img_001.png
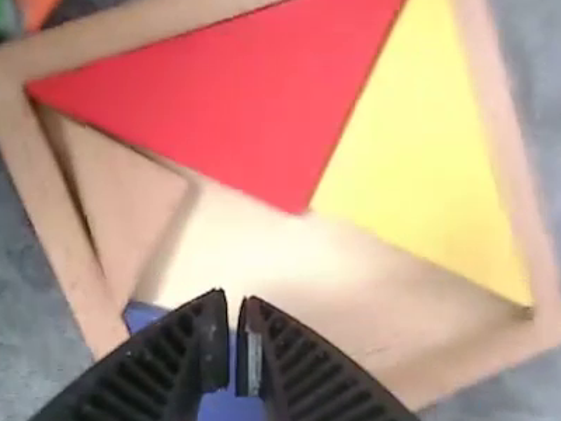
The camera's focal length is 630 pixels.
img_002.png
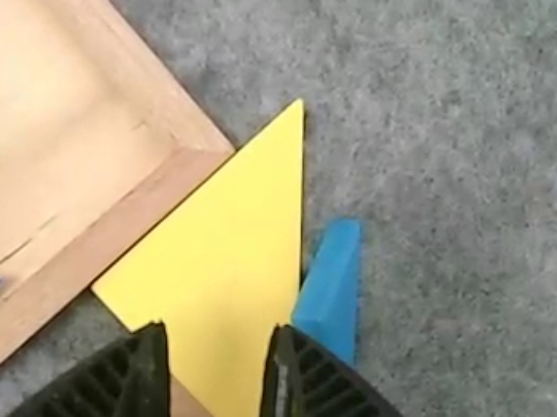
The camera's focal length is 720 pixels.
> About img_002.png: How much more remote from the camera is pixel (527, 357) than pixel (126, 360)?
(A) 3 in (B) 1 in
A
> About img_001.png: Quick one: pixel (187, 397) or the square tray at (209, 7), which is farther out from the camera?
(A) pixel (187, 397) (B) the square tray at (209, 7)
B
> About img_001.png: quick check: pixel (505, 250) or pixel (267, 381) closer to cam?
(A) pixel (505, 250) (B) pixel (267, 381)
B
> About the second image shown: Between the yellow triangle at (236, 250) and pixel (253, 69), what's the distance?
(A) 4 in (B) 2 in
B
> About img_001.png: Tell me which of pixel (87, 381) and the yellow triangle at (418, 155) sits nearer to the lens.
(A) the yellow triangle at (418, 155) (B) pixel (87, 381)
B
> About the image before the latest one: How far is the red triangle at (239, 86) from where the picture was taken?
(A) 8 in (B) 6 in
B
